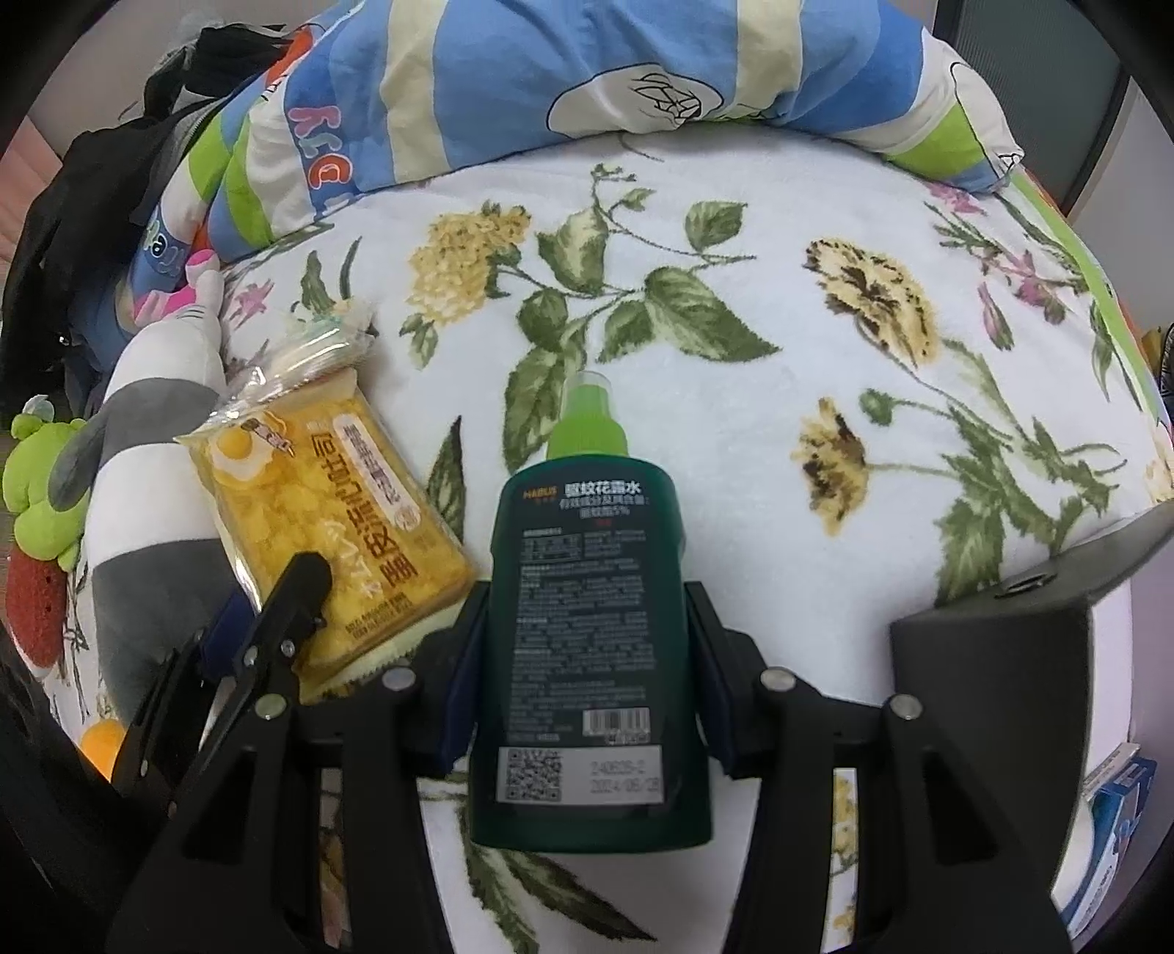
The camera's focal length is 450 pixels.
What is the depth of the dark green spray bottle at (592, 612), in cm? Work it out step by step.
Physical span ≈ 4.5 cm
Edges: (489, 612), (685, 612)
Span in pixels = 685 − 489 = 196 px
Depth = focal length × physical span / span in pixels = 450 × 4.5 / 196 = 10.3 cm
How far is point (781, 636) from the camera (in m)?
0.156
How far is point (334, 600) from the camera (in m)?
0.142
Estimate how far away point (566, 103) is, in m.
0.217
